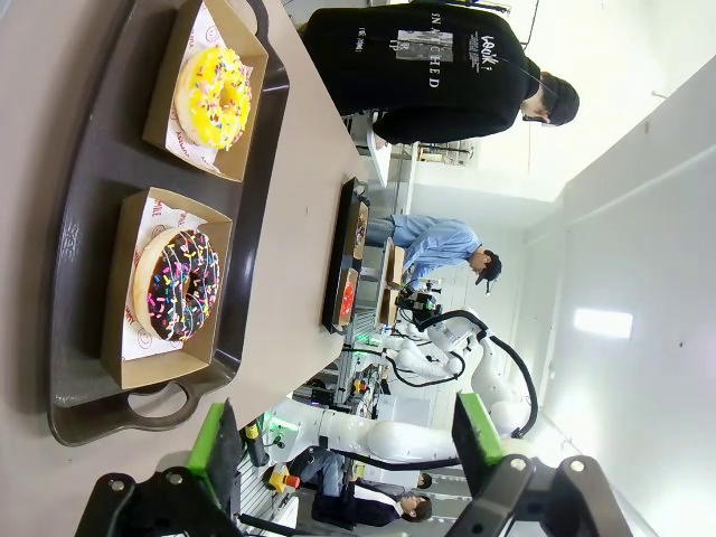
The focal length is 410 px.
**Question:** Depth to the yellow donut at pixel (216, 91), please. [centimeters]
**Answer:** 29.7 centimeters

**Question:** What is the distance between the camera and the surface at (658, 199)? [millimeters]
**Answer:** 2055 millimeters

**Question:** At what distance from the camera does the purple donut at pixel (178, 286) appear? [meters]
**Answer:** 0.291 meters

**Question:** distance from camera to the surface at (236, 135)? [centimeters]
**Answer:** 34.7 centimeters

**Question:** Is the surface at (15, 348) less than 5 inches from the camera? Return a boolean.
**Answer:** false

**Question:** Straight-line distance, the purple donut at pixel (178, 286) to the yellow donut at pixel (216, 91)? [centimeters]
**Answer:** 16.2 centimeters

